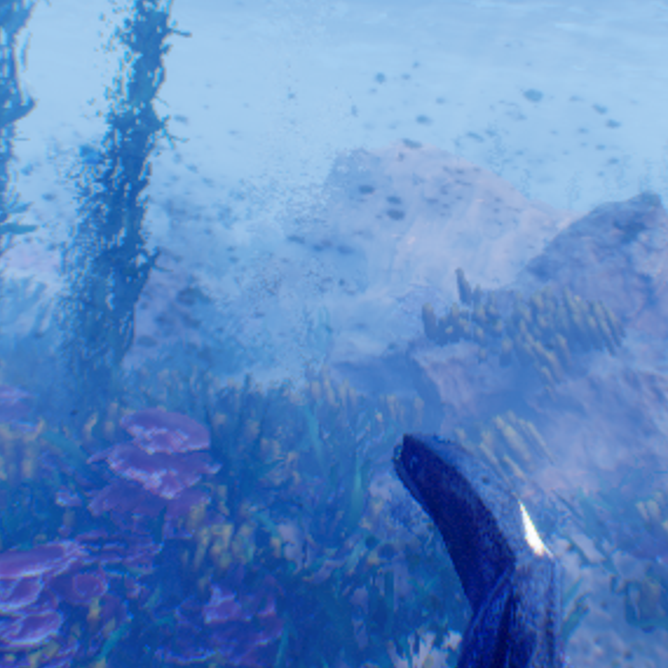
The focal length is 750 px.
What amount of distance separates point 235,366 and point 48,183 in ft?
209

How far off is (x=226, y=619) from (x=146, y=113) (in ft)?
19.3

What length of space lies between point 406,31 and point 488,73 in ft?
38.5

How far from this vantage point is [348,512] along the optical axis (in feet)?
28.8

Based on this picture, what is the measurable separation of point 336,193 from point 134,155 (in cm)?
1199

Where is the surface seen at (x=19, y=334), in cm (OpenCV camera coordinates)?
(-646, -22, 1680)

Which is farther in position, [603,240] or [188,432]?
[603,240]

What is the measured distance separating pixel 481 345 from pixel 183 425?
13.9ft

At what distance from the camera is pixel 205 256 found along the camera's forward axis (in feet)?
94.0

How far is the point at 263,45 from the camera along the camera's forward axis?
163 feet

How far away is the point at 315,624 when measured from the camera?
8.02 metres

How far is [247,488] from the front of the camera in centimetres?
923

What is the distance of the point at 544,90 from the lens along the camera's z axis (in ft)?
168

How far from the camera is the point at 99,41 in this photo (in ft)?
194

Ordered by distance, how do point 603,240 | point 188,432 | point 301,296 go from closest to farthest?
point 188,432 < point 603,240 < point 301,296

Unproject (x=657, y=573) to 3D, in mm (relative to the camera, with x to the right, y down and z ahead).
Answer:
(3610, 2542, 8630)

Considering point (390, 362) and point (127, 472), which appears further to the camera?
point (390, 362)

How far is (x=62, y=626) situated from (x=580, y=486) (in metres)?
5.89

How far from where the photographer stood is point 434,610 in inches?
317

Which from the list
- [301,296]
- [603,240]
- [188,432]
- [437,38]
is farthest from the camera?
[437,38]

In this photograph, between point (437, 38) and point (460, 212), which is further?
point (437, 38)

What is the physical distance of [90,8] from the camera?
45170mm

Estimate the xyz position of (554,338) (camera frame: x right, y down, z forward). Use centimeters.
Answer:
(296, 0, 993)
